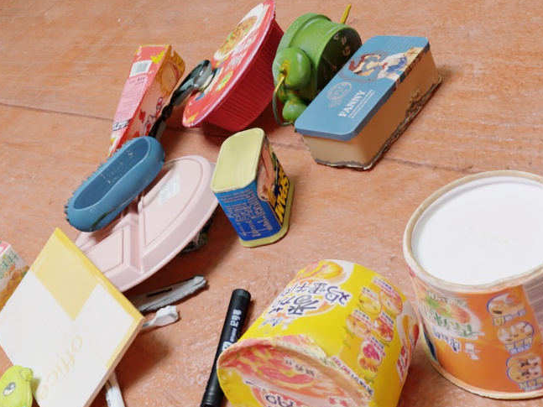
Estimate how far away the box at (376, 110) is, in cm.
86.2
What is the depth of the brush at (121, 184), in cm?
89.2
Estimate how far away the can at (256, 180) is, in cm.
82.9
